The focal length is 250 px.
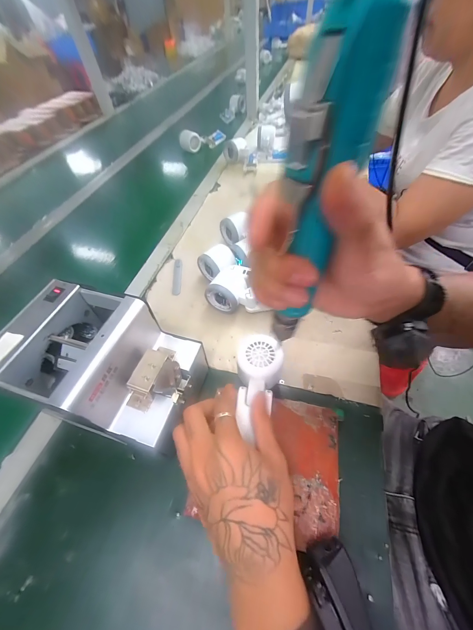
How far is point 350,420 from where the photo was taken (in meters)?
0.32

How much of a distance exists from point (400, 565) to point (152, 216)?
1.51 meters

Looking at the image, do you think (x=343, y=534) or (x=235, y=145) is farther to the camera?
(x=235, y=145)

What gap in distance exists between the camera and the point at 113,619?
0.23 m

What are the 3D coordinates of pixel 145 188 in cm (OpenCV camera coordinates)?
(-45.4, -63.2, 125.5)

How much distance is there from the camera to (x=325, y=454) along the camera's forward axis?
0.27 metres

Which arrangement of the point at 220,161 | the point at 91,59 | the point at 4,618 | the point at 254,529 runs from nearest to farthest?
1. the point at 254,529
2. the point at 4,618
3. the point at 220,161
4. the point at 91,59

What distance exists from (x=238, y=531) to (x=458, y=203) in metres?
0.56

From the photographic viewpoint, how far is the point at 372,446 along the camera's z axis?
0.30 m

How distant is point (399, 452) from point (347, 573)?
277 mm

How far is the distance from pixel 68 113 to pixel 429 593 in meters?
1.65

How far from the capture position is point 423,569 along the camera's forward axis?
0.31 metres

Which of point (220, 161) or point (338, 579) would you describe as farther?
point (220, 161)

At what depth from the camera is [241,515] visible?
0.613 ft

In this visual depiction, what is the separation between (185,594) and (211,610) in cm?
2.8

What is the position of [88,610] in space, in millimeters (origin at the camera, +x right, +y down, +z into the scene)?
(-137, 274, 233)

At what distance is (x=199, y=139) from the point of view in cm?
81.6

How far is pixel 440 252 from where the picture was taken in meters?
0.58

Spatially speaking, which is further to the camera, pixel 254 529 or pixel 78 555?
pixel 78 555

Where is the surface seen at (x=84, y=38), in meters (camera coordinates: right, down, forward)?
(-0.564, -1.027, 0.934)

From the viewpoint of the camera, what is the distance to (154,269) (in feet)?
1.66

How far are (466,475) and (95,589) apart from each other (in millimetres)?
428

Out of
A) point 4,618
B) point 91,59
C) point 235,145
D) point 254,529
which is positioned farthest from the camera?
point 91,59
